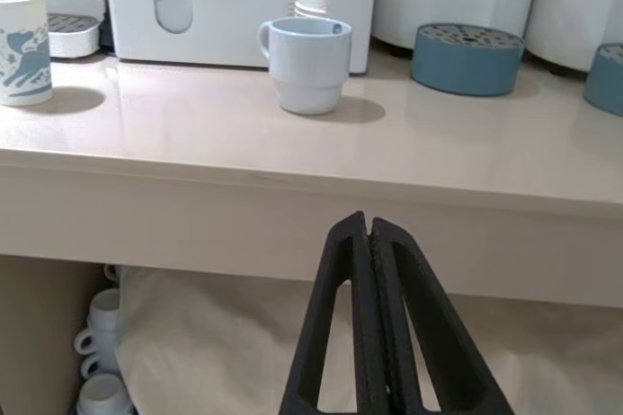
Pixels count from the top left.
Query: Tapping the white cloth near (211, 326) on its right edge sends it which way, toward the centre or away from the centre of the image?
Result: away from the centre
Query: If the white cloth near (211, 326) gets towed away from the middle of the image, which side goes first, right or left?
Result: left
